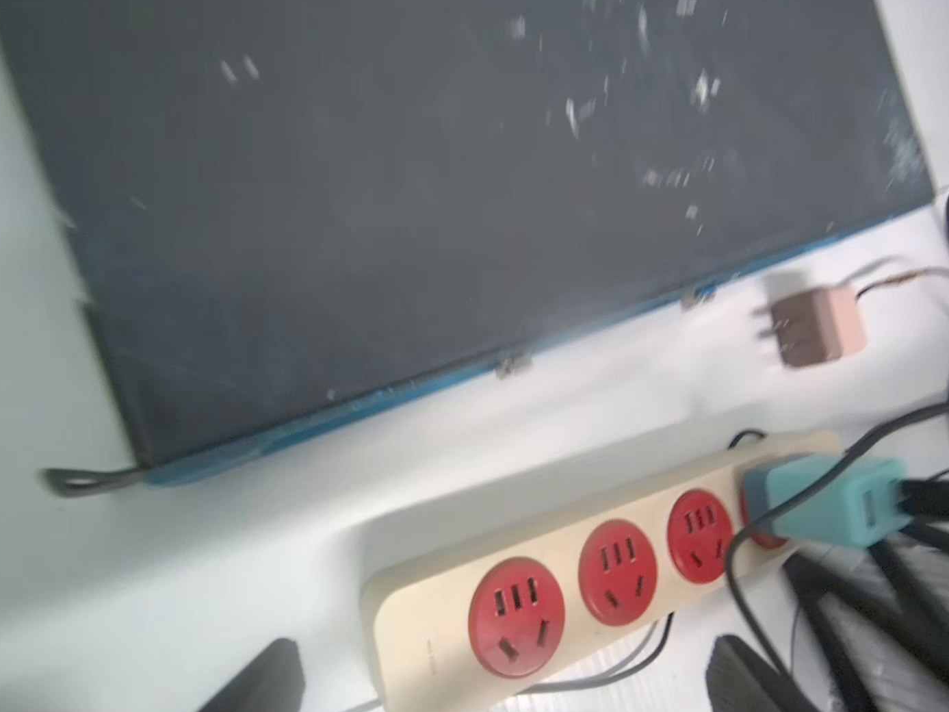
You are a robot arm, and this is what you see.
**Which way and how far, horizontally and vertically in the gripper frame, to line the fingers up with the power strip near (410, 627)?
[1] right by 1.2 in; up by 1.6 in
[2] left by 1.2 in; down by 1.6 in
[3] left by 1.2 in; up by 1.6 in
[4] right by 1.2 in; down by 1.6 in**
[2]

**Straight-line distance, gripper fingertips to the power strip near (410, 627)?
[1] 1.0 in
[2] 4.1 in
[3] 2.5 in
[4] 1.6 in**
[3]

